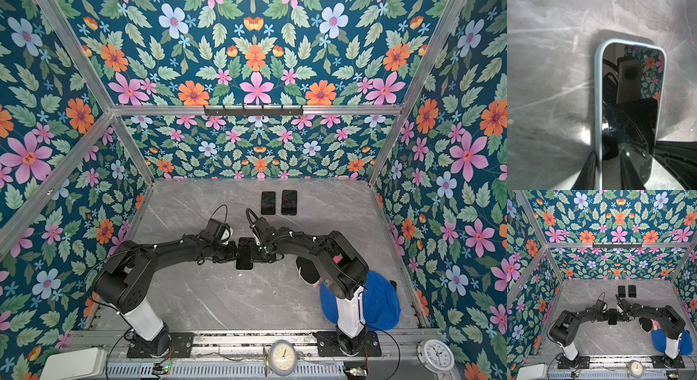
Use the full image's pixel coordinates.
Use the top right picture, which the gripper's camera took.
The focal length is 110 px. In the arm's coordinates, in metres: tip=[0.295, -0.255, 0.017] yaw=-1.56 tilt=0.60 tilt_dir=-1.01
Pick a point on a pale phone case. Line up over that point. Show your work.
Pale phone case: pixel (598, 99)
Spot straight below the gripper: (603, 150)
Error right in the picture ~ -0.007 m
Error up in the picture ~ 0.049 m
Picture right, in the arm's axes = (cos(yaw), sin(yaw)) = (cos(-1.56), sin(-1.56)) = (0.011, -1.000)
Picture up, in the arm's axes = (-sin(yaw), cos(yaw)) = (1.000, 0.011)
Move = error right * picture right + error up * picture up = -0.007 * (0.011, -1.000) + 0.049 * (1.000, 0.011) = (0.049, 0.008) m
Goal = tip + move = (0.295, -0.255) + (0.049, 0.008) = (0.344, -0.247) m
Distance to move = sqrt(0.049**2 + 0.008**2) = 0.050 m
Already lined up (within 0.02 m)? 0.050 >= 0.02, so no
